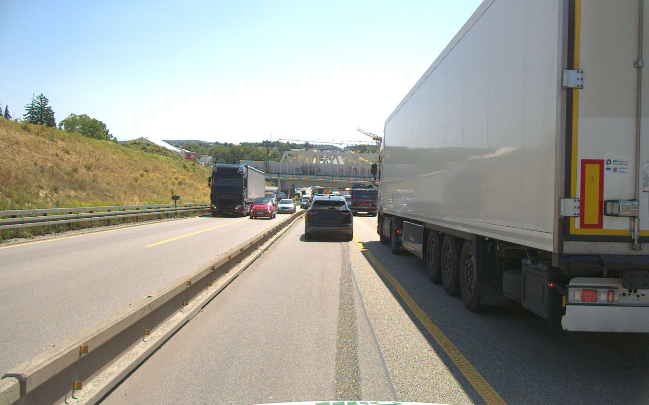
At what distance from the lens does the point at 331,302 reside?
8.12m

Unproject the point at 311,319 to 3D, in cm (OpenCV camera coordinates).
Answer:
(-24, 147, 701)

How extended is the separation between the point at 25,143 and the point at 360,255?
2969 centimetres

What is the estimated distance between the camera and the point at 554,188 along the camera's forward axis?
4830 mm

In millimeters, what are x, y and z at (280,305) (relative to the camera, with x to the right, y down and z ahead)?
(-706, 1461, 7868)

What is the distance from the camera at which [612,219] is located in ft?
13.6

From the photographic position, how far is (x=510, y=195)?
596 cm

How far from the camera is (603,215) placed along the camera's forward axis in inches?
157

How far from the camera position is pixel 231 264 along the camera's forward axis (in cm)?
1020

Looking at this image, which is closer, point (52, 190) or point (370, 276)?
point (370, 276)

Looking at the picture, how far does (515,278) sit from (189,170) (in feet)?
248

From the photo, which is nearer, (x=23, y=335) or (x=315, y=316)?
(x=23, y=335)

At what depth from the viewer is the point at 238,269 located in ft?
34.9

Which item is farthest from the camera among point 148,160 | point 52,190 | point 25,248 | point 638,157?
point 148,160

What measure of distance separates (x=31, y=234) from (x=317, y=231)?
9.54 metres

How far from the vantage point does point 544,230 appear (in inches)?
199

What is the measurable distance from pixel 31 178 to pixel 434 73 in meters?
27.3

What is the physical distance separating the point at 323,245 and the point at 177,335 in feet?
39.7

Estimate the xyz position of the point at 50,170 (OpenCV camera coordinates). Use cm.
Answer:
(-1697, -164, 3317)

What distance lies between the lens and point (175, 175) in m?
66.6

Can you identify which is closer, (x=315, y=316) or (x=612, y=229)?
(x=612, y=229)

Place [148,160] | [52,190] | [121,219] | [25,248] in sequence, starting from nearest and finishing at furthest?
[25,248]
[121,219]
[52,190]
[148,160]

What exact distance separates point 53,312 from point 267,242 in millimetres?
9843
